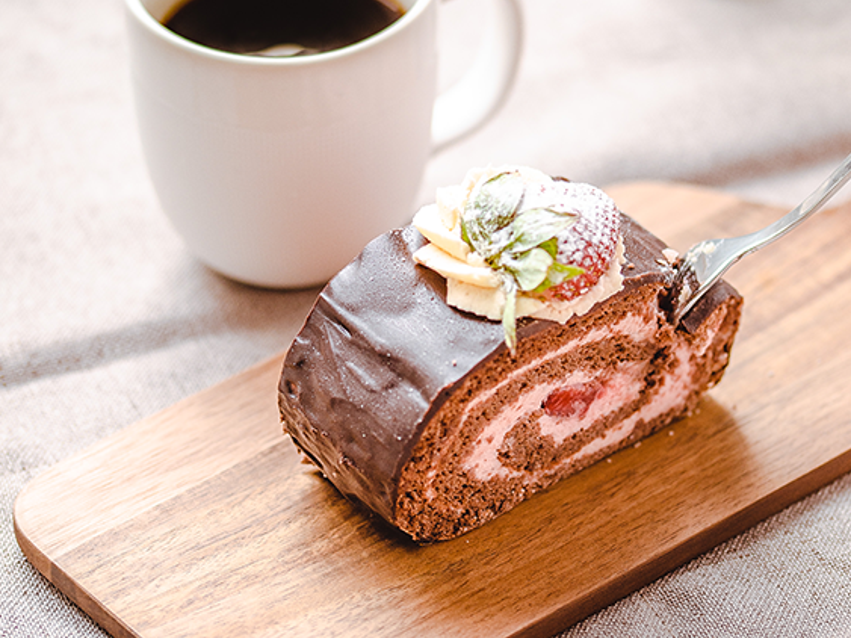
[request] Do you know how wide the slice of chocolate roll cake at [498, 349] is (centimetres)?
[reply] That'd be about 7.5 cm.
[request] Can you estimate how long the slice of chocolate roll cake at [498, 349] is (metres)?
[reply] Somewhere around 0.112 m.
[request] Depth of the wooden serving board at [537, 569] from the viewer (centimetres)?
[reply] Roughly 51.9 cm from the viewpoint.
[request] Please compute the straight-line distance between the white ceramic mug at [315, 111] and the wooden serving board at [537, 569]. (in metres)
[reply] Estimated: 0.130 m.
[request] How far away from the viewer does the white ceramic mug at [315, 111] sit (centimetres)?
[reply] That's 54.6 cm.
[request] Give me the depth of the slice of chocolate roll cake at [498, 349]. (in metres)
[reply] Around 0.501 m.
